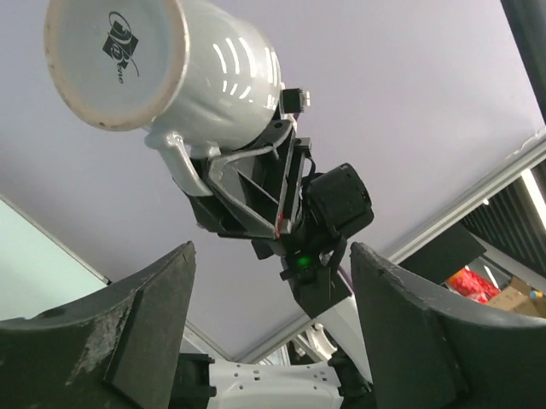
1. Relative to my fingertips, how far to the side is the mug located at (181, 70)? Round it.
0.03 m to the left.
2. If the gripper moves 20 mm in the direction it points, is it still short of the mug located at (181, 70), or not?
Yes.
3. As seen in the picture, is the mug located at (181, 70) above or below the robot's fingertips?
Above.
